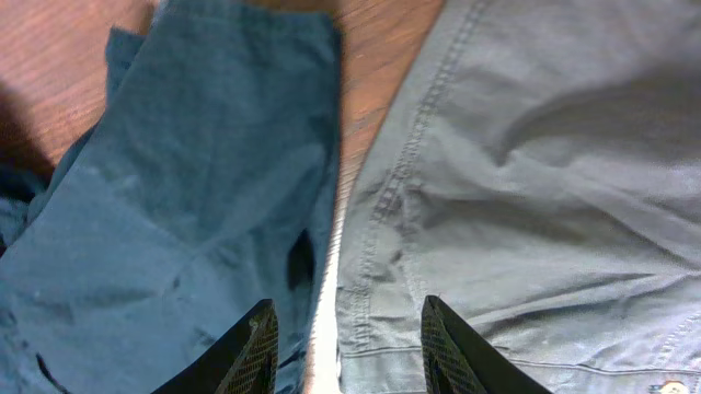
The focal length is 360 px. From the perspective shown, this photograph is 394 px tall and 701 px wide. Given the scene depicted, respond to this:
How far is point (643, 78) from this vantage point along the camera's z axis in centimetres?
21.0

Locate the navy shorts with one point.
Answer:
(187, 197)

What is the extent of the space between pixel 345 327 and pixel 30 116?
31.4cm

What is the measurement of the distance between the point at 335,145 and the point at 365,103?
0.04m

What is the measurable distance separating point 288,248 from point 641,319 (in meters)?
0.24

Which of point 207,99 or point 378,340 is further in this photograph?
point 378,340

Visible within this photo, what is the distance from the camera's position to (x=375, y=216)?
0.861 feet

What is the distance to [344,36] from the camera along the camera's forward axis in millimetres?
237

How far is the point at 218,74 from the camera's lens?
0.22 m

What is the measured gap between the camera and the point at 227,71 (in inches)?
8.64

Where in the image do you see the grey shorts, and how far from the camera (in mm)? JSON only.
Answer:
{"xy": [526, 164], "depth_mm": 232}

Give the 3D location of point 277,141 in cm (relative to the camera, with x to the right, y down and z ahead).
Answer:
(-4.4, -3.4, 22.6)

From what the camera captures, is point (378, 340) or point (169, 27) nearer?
point (169, 27)

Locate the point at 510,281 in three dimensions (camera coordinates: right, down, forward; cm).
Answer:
(11.3, 6.0, 24.5)

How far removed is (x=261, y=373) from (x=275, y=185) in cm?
16.4

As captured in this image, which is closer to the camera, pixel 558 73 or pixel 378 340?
pixel 558 73

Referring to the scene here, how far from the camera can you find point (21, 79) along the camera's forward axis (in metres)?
0.28

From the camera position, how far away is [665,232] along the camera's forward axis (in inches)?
8.68

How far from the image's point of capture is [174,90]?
0.23 meters
